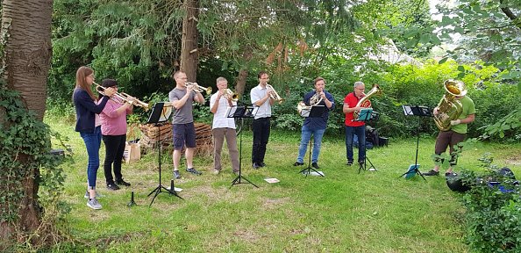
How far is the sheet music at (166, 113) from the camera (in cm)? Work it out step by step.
Edge pixels: (169, 102), (164, 121)
Actual span ≈ 28.7 cm
Span in the image = √((169 − 164)² + (121 − 102)²) = 20 px
Focal length ≈ 390 px
Distance from the camera = focal length × actual span ÷ span in the image = 390 × 28.7 ÷ 20 = 559.6 cm
